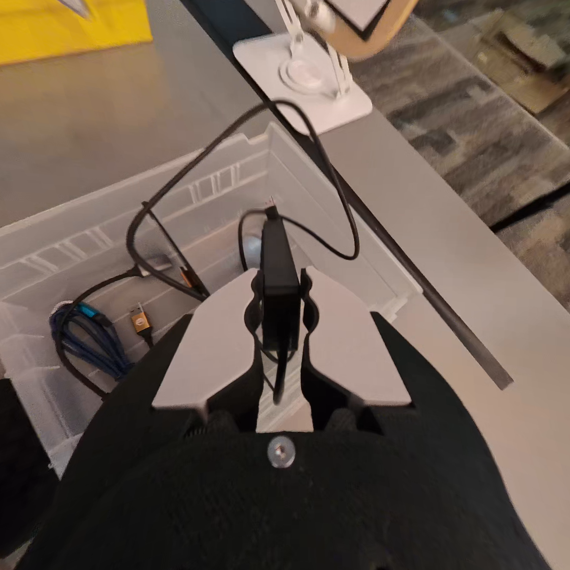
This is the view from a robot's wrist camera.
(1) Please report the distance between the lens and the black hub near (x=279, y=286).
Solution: 13.2cm, roughly.
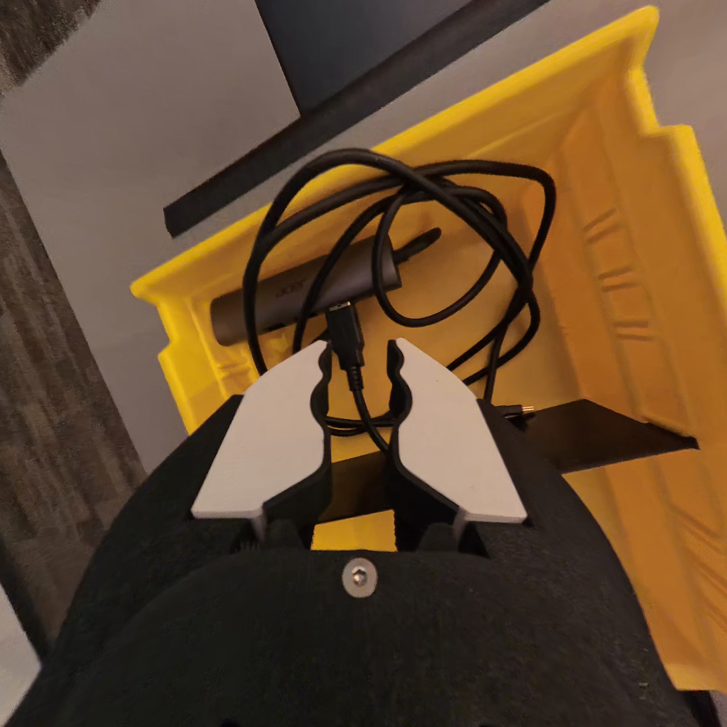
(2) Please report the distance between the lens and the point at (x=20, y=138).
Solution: 27.5cm, roughly.
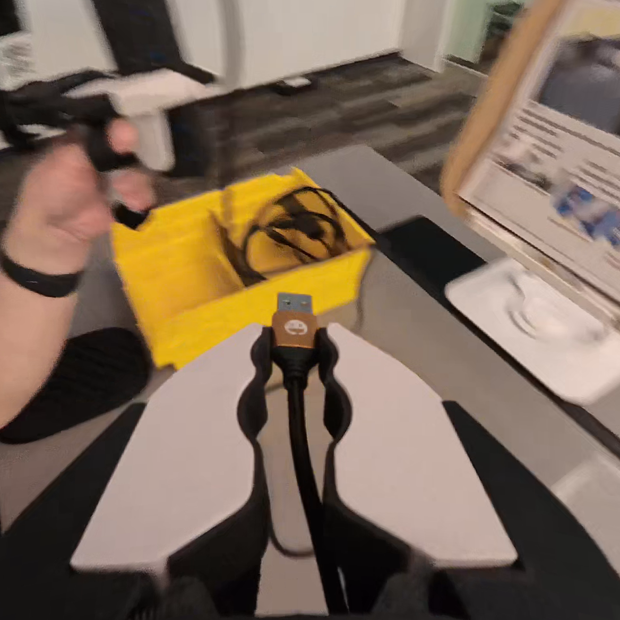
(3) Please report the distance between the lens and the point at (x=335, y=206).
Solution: 59.6cm, roughly.
